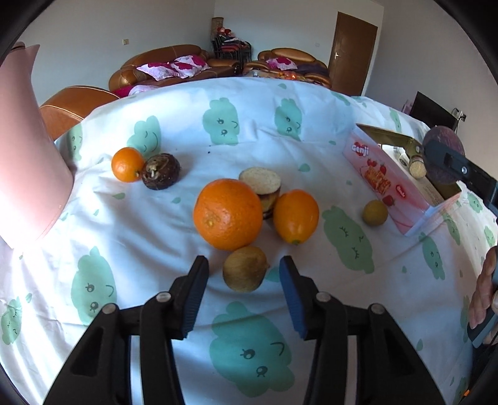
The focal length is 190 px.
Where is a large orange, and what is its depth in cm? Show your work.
Location: (227, 210)
Opposite edges: (217, 248), (239, 181)
Span in the image = sqrt((239 - 217)^2 + (248 - 181)^2) = 71 px
Real span: about 4.4 cm
Depth = focal length * real span / span in the image = 190 * 4.4 / 71 = 11.8 cm
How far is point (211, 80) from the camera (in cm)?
20.8
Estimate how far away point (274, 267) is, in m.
0.125
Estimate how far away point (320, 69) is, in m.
2.525
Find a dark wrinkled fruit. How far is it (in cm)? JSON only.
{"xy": [161, 169], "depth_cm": 15.6}
